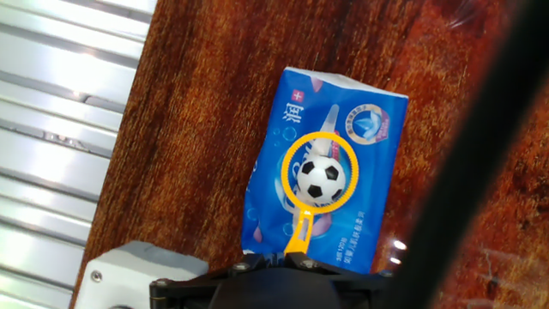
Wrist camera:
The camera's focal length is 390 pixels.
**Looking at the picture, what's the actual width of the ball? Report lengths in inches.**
1.3 inches.

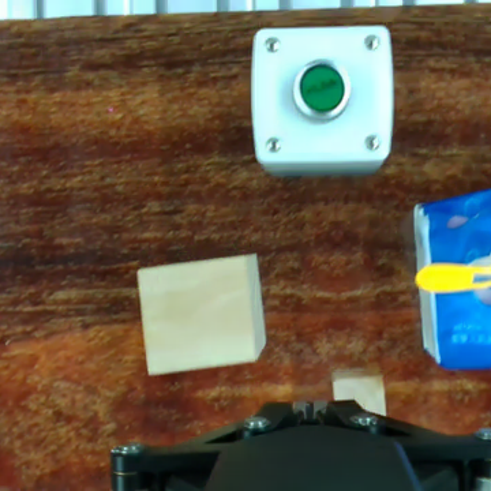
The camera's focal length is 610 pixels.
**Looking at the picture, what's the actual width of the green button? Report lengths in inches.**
0.9 inches.

